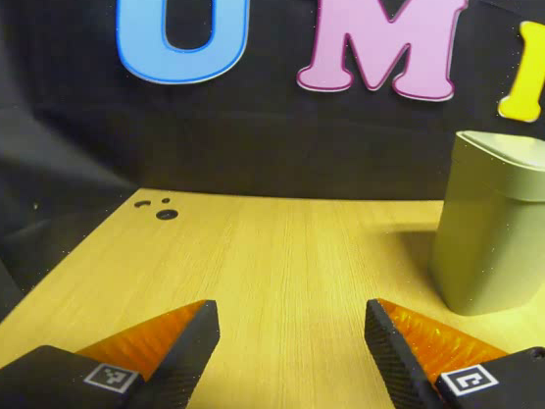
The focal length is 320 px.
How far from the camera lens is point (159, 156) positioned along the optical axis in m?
0.729

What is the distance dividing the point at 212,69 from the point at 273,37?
5.80 inches

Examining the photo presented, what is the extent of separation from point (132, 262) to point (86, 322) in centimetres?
18.0

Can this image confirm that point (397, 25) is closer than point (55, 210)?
Yes

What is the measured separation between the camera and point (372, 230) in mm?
684

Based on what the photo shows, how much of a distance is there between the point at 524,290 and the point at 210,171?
0.723 metres

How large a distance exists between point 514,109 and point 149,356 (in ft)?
2.592

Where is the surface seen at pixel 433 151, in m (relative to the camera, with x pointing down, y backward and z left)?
(-0.129, -0.639, -0.368)

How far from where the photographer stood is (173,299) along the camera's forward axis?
0.469 m

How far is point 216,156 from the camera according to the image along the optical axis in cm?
72.5

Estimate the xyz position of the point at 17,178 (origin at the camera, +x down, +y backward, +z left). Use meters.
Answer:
(-0.047, -0.612, 0.660)

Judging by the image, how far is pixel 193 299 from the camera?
0.474 meters

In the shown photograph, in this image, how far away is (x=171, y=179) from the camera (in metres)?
0.783

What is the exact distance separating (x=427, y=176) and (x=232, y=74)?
52.0cm

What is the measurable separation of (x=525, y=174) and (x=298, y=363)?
0.378 m

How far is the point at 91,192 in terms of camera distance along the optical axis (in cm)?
75.5

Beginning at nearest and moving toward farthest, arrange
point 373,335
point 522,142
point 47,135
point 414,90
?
point 373,335, point 522,142, point 414,90, point 47,135

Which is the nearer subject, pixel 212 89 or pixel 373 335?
pixel 373 335

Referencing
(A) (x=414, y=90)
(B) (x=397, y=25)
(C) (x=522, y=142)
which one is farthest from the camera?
(A) (x=414, y=90)

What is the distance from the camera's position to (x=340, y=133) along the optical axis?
66.2 centimetres

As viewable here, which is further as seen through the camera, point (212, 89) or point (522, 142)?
point (212, 89)

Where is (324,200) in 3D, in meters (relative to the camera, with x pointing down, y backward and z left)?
(-0.010, -0.808, -0.136)

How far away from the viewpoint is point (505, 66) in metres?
0.479
